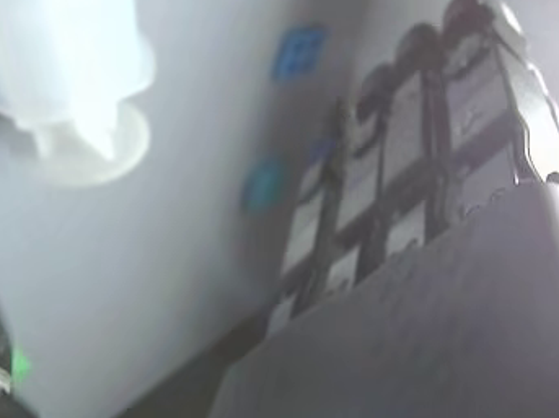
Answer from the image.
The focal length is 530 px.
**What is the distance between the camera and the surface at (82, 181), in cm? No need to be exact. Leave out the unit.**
32

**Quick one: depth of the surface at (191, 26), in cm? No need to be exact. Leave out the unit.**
36

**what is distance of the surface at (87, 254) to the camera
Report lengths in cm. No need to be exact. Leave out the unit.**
46

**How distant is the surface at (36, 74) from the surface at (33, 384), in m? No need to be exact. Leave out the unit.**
0.38

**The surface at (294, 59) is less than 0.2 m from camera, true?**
No.

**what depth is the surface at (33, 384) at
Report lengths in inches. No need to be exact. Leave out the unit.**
21

